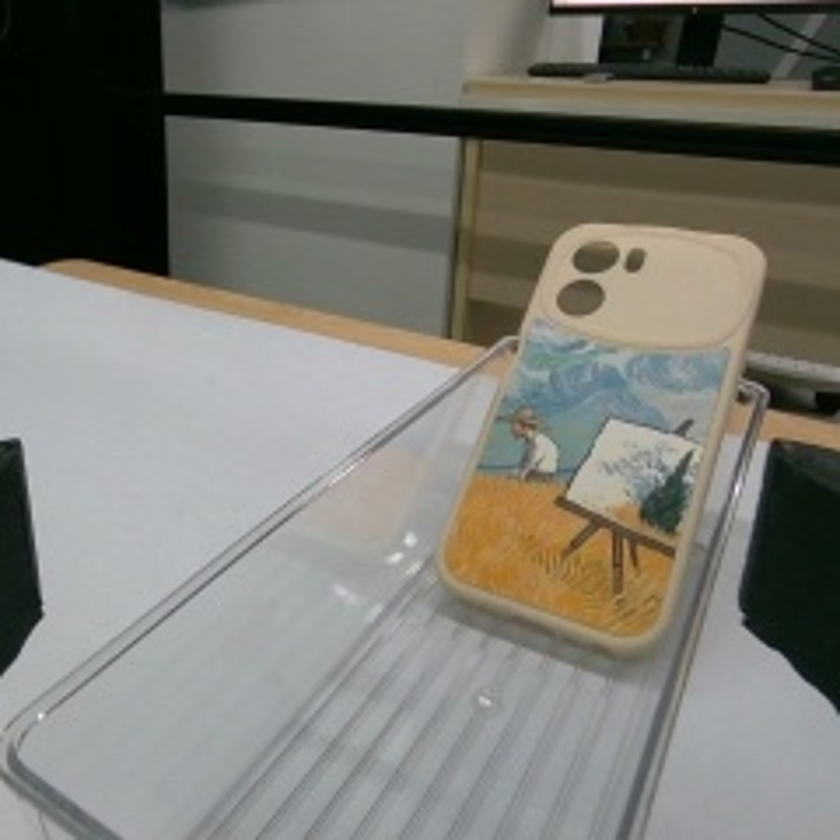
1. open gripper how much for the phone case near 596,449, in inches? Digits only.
3.0
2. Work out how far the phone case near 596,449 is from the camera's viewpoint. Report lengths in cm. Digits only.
26.9
